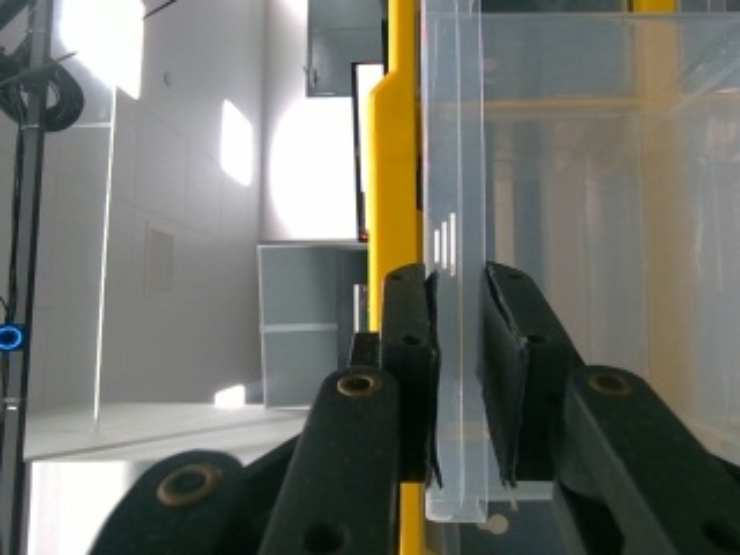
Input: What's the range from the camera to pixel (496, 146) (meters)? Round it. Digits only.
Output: 0.18
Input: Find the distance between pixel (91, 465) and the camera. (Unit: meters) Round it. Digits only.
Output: 1.38
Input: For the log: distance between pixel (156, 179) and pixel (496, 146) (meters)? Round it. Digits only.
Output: 3.12
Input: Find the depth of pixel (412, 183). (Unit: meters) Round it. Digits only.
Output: 0.18
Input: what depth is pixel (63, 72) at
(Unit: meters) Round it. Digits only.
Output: 1.52
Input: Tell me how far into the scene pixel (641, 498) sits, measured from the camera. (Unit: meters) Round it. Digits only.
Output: 0.05
